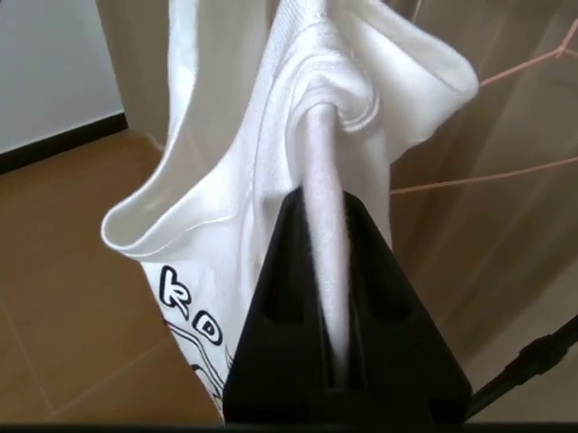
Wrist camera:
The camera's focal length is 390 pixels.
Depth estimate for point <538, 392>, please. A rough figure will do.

It's 78 cm away.

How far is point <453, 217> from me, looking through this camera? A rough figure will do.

About 68 cm from the camera.

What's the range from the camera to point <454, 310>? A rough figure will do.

Roughly 88 cm from the viewpoint.

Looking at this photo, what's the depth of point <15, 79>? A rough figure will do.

Estimated at 146 cm.

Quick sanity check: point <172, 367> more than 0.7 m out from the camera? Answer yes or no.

Yes

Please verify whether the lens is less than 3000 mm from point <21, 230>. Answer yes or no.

Yes

